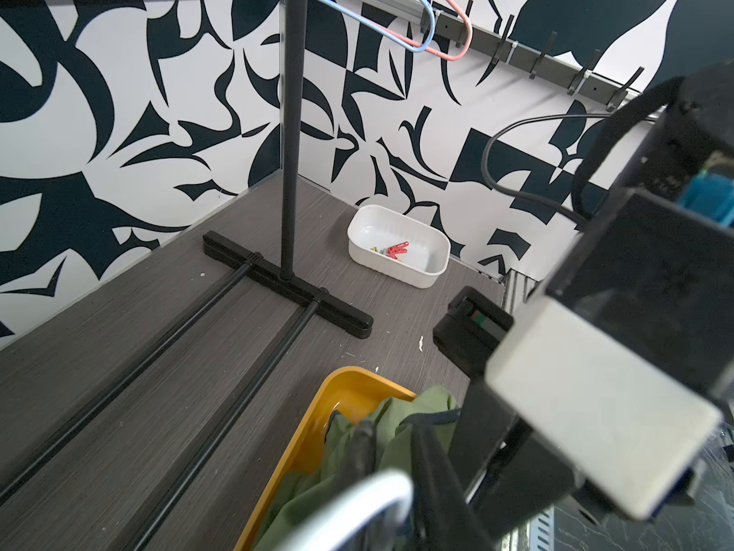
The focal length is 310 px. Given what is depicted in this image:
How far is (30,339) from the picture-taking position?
51.0 cm

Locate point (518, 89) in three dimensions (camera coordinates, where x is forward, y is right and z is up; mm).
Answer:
(596, 311, 356)

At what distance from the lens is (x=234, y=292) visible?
627mm

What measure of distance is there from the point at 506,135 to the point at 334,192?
508 mm

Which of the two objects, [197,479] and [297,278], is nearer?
[197,479]

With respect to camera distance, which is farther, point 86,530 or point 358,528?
point 86,530

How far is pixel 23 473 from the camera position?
39.0 centimetres

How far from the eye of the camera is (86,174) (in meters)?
0.506

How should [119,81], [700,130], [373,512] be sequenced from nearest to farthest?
[373,512], [700,130], [119,81]

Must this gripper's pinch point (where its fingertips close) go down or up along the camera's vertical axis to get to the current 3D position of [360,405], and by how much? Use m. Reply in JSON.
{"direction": "down", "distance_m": 0.155}

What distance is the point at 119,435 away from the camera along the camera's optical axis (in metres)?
0.452

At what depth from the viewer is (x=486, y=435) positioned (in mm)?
113

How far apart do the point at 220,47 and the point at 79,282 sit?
472mm

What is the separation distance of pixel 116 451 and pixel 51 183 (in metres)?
0.363

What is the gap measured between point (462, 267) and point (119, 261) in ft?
2.471

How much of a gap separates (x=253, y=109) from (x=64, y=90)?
0.365 meters

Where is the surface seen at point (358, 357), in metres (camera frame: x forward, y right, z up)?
(0.590, -0.013, -0.145)

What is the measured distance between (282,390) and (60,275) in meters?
0.397

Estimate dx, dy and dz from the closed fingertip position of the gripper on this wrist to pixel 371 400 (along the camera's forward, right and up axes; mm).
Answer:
(423, 3, -147)

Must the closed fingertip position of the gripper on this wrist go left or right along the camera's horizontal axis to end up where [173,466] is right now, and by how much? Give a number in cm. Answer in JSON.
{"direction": "left", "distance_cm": 26.5}

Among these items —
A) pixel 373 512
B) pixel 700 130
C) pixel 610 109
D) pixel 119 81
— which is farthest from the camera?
pixel 610 109

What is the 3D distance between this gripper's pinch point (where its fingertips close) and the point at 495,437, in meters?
0.043

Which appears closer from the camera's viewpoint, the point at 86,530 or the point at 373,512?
the point at 373,512

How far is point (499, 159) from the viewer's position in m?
0.691

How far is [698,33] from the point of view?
444 mm

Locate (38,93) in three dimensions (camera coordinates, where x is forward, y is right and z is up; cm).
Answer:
(41.7, -41.6, 21.6)

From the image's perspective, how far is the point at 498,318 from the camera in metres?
0.129
